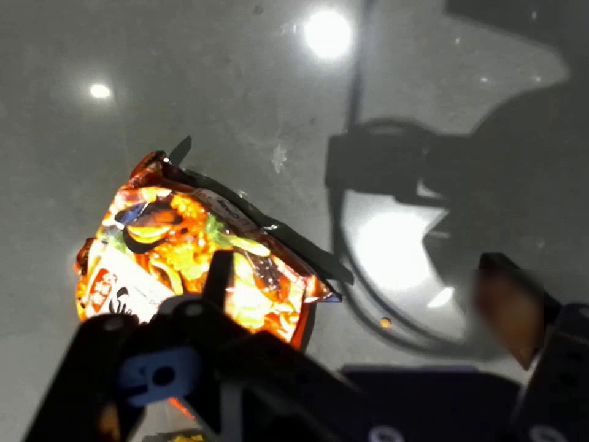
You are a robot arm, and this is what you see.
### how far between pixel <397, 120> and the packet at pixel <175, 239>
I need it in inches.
~5.7in

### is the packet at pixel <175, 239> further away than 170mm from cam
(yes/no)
yes

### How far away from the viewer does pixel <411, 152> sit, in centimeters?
~26.0cm

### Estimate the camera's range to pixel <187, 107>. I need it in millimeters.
~300mm

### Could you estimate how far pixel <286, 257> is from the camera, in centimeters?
~26.0cm

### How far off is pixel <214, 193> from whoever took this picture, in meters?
~0.288m

